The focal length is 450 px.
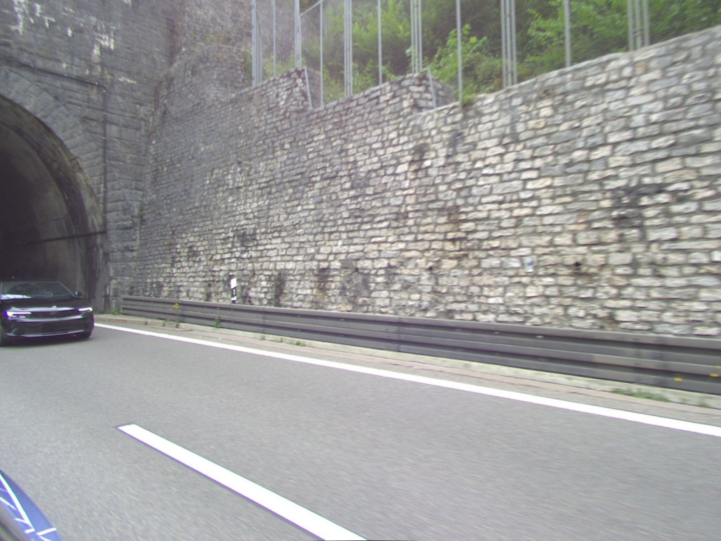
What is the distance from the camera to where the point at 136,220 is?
17436 millimetres

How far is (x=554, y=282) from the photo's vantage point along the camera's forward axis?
271 inches

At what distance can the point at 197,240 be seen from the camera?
14327mm

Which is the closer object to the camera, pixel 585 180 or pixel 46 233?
pixel 585 180

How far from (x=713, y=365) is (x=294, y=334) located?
7312 mm

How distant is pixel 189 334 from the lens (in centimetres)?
1178

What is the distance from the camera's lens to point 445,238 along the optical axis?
8334 millimetres

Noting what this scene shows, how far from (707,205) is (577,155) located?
191cm

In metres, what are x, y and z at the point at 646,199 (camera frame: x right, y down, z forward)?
(4.00, -0.97, 6.22)

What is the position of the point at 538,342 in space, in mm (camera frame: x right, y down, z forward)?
(2556, 1000, 6405)

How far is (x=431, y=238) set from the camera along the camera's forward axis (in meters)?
8.58

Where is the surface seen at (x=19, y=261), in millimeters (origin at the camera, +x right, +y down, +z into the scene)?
(-18009, -456, 24017)

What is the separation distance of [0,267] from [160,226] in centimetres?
1707

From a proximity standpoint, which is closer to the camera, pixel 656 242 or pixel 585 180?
pixel 656 242

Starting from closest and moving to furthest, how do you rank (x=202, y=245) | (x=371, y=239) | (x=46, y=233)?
(x=371, y=239)
(x=202, y=245)
(x=46, y=233)

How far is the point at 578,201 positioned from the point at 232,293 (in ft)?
29.9

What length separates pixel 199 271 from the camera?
13957 mm

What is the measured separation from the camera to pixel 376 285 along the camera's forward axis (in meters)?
9.19

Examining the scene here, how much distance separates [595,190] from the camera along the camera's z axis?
6.74m

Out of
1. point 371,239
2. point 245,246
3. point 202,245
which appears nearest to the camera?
point 371,239

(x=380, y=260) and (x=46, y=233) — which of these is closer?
(x=380, y=260)

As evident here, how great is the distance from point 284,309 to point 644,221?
25.3ft

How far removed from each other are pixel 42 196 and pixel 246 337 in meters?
14.9
